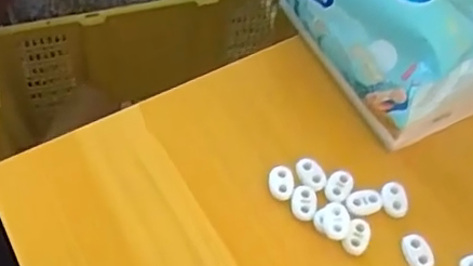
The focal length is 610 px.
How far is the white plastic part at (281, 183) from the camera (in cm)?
38.5
